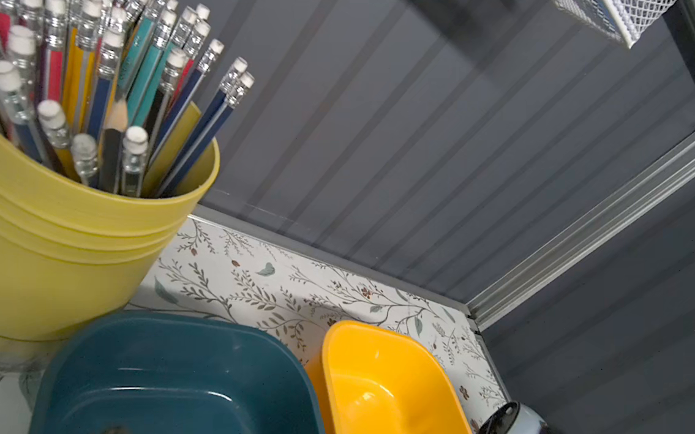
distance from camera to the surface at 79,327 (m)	0.219
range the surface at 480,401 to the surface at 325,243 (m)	0.281
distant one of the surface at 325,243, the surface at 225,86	surface at 325,243
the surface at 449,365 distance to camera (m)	0.557
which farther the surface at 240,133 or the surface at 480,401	surface at 480,401
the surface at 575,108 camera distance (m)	0.505
